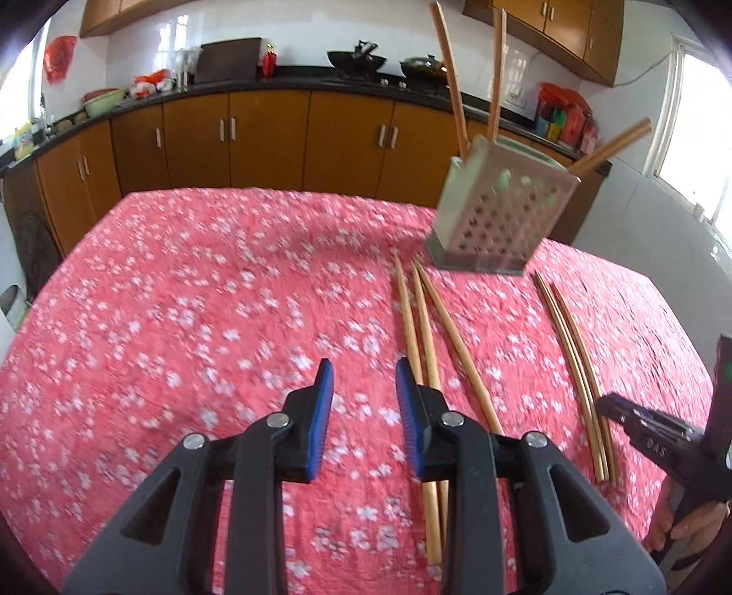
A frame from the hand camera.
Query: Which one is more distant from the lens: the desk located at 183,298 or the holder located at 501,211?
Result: Between the desk located at 183,298 and the holder located at 501,211, the greater distance from the camera belongs to the holder.
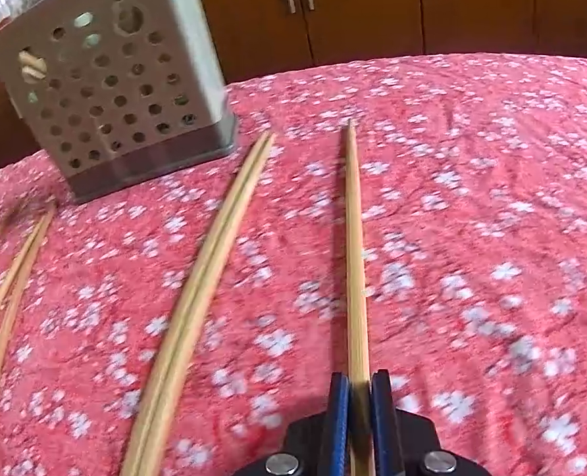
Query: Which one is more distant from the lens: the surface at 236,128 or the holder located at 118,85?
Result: Between the surface at 236,128 and the holder located at 118,85, the greater distance from the camera belongs to the surface at 236,128.
